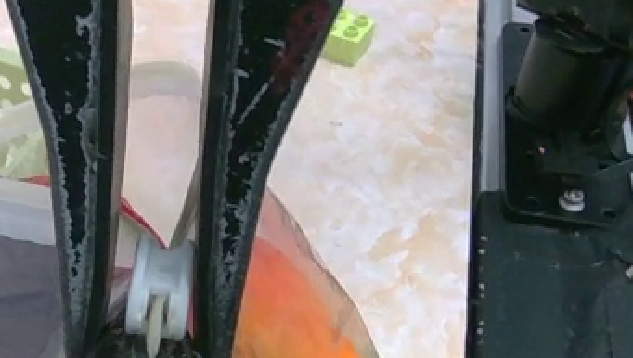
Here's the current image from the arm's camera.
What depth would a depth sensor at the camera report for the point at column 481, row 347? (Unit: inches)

16

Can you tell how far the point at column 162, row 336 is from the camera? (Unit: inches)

5

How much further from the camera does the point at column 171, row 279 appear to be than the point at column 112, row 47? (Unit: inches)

1

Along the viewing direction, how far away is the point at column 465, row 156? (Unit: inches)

21

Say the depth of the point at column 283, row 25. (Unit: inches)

4

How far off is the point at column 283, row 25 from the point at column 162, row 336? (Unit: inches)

2

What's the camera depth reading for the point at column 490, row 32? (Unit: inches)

25

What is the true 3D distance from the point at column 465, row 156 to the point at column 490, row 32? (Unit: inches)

6

